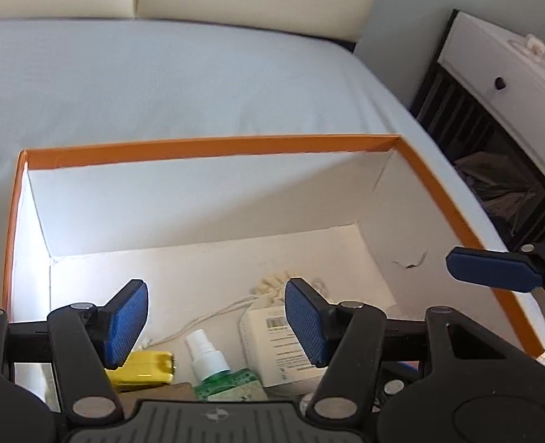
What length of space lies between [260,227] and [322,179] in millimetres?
70

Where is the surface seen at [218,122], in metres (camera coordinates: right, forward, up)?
(-0.064, 0.487, 0.120)

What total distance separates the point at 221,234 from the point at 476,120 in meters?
1.13

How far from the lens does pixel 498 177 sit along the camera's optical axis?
3.596 ft

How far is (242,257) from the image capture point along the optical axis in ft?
1.19

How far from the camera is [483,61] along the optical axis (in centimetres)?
80.1

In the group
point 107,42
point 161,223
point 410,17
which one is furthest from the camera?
point 410,17

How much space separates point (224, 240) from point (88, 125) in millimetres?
215

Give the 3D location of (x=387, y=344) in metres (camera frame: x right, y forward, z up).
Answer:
(0.030, 0.099, -0.031)

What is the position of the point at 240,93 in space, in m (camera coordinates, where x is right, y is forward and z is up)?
(-0.042, 0.544, 0.174)

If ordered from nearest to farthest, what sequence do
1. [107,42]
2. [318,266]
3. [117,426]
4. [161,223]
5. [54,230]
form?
[117,426] → [54,230] → [161,223] → [318,266] → [107,42]

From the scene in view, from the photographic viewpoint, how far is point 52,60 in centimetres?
50.1

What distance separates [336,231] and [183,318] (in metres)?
0.18

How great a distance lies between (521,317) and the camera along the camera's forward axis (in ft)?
0.76

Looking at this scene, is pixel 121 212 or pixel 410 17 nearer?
pixel 121 212

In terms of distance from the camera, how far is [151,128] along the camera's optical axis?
450 mm

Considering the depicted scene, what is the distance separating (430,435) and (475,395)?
1.4 cm

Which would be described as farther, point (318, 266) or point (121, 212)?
point (318, 266)

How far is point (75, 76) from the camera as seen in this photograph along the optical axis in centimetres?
48.5

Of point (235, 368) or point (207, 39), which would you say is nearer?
point (235, 368)

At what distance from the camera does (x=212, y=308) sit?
0.32m

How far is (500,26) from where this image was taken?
3.099ft
